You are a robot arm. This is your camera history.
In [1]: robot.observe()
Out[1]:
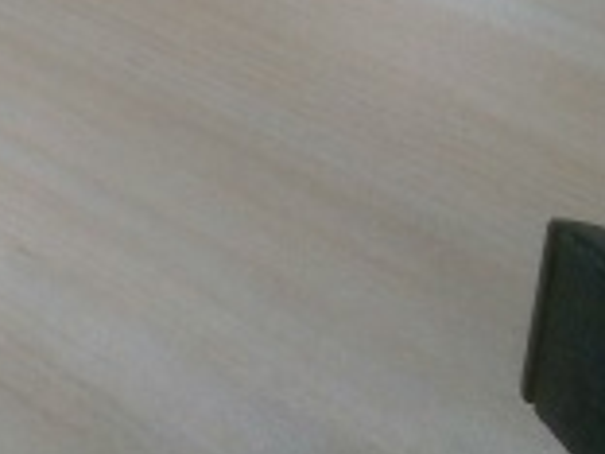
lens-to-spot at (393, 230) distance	0.155m
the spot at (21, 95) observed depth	0.158m
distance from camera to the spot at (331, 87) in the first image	0.169m
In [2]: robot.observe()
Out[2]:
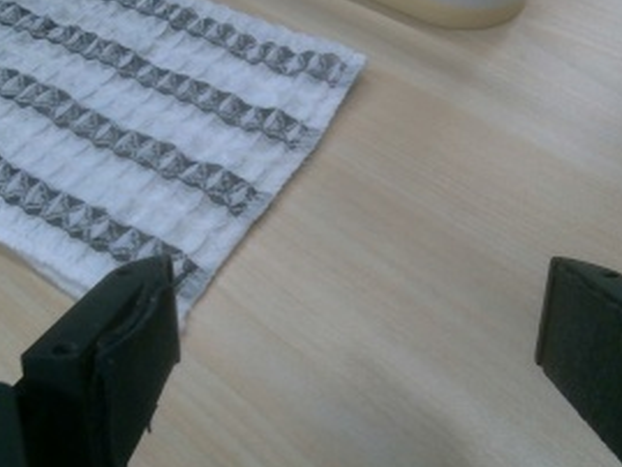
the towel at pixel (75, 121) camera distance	0.197m
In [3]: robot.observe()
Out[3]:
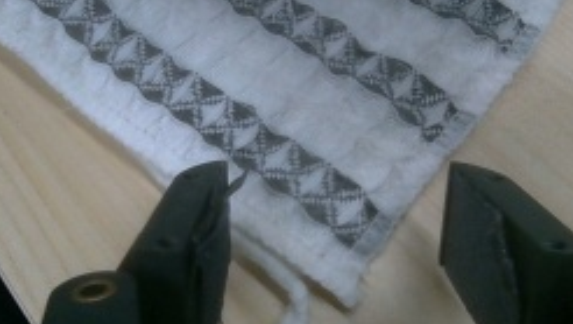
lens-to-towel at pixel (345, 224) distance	0.118m
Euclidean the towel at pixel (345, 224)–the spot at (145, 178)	0.050m
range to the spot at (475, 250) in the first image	0.155m
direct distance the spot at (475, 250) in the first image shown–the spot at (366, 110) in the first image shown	0.034m
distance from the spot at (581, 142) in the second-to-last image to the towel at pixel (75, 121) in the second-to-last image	0.193m
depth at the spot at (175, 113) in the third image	0.130m
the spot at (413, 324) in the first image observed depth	0.147m
